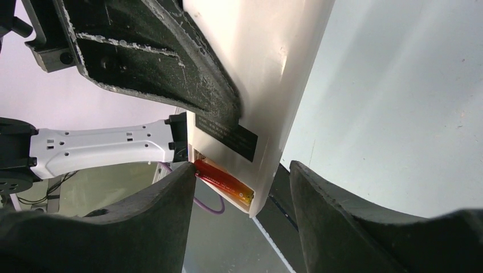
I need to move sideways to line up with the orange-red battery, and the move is two centimetres left.
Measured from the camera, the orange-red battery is fifteen centimetres away.
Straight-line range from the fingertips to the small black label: five centimetres.
